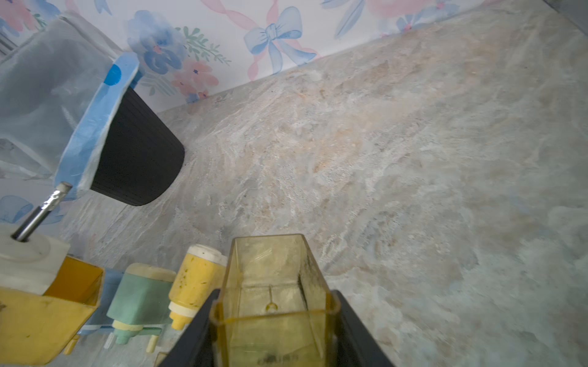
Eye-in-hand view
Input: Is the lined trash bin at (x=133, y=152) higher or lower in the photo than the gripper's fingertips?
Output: In the photo, the lined trash bin at (x=133, y=152) appears higher than the gripper's fingertips.
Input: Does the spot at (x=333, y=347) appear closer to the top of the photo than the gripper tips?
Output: Nope.
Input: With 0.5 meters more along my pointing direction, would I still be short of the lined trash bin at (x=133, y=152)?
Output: nope
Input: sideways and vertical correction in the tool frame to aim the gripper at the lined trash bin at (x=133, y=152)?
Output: The gripper should go 0.278 meters left and 0.035 meters down.
